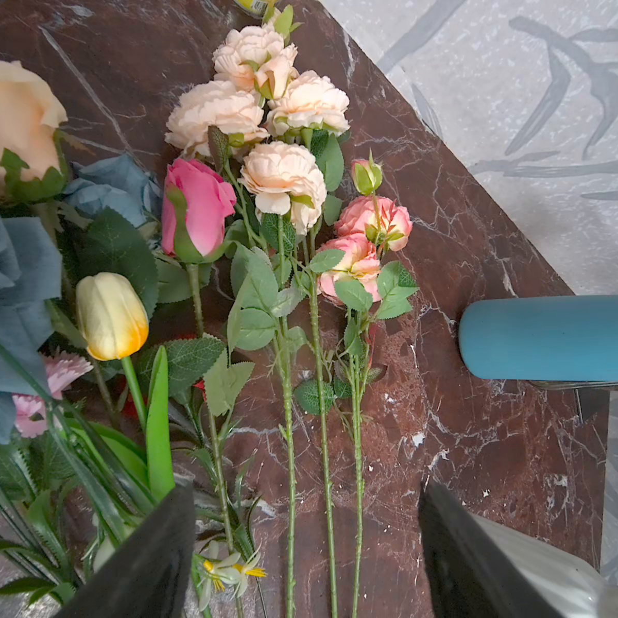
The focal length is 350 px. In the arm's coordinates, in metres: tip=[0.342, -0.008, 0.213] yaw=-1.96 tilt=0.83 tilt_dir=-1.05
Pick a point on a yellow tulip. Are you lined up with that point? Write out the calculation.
Yellow tulip: pixel (109, 316)
Going straight down, the gripper lands at: (159, 414)
Offset right in the image ≈ -0.043 m
Offset up in the image ≈ 0.058 m
Image right, in the arm's axes = (cos(yaw), sin(yaw)) = (cos(-1.96), sin(-1.96)) = (-0.379, -0.925)
Image up, in the arm's axes = (-sin(yaw), cos(yaw)) = (0.925, -0.379)
Move = offset right · image right + offset up · image up = -0.043 · (-0.379, -0.925) + 0.058 · (0.925, -0.379) = (0.070, 0.018) m
Goal = tip + move = (0.342, -0.008) + (0.070, 0.018) = (0.412, 0.010) m
Length of the move = √(0.070² + 0.018²) = 0.072 m
Lined up (within 0.02 m)? 0.072 ≥ 0.02, so no
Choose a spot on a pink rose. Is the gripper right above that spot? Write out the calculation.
Pink rose: pixel (195, 209)
Going straight down, the gripper lands at: (159, 414)
Offset right in the image ≈ -0.002 m
Offset up in the image ≈ 0.121 m
Image right, in the arm's axes = (cos(yaw), sin(yaw)) = (cos(-1.96), sin(-1.96)) = (-0.379, -0.925)
Image up, in the arm's axes = (-sin(yaw), cos(yaw)) = (0.925, -0.379)
Move = offset right · image right + offset up · image up = -0.002 · (-0.379, -0.925) + 0.121 · (0.925, -0.379) = (0.113, -0.044) m
Goal = tip + move = (0.342, -0.008) + (0.113, -0.044) = (0.455, -0.052) m
Length of the move = √(0.113² + (-0.044)²) = 0.121 m
Lined up (within 0.02 m)? 0.121 ≥ 0.02, so no
